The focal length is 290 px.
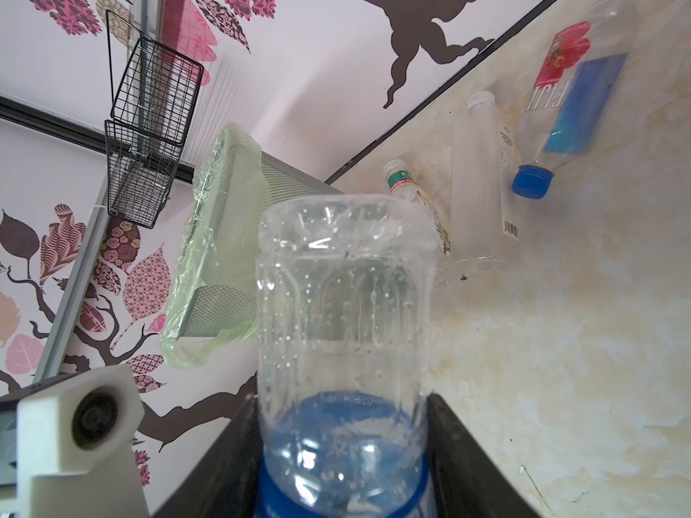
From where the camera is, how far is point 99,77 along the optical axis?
0.520 m

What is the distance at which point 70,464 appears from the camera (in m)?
0.112

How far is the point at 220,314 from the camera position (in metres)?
0.286

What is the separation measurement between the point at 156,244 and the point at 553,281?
78.1 centimetres

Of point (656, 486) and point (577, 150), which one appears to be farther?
point (577, 150)

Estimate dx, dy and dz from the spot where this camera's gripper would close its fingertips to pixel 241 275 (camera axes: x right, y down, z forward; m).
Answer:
(-0.096, -0.032, 0.178)

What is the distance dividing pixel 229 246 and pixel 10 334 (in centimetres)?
59.4

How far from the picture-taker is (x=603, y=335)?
0.244 metres

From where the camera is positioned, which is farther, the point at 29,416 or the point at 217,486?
the point at 29,416

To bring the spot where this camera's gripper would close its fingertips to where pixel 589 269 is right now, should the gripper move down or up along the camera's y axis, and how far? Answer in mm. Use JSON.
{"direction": "up", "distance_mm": 38}

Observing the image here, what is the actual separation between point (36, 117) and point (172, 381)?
0.601 m

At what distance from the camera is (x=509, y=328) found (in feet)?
1.004

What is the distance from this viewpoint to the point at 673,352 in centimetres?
21.2

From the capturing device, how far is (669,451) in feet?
0.676

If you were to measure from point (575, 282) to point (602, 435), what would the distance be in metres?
0.114

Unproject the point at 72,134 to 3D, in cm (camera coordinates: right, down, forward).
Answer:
(-60.1, -25.8, 62.1)

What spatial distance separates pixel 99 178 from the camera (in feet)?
2.151

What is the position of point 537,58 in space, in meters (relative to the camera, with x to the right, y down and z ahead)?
(0.231, -0.227, 0.341)

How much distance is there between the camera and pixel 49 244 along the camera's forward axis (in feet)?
1.921

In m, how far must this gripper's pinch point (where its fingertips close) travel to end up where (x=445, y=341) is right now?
0.300

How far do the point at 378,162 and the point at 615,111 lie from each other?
1.183 ft

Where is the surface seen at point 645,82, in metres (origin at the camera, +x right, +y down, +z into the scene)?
(0.265, -0.146, 0.252)

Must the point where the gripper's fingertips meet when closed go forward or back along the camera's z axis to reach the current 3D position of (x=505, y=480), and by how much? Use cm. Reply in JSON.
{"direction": "back", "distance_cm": 3.4}

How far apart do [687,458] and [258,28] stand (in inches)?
24.96

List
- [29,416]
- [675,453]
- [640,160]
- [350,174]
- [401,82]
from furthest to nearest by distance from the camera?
[350,174]
[401,82]
[640,160]
[675,453]
[29,416]

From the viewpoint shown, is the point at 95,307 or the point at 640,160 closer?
the point at 640,160

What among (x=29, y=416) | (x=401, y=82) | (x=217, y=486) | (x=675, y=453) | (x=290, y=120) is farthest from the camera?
(x=290, y=120)
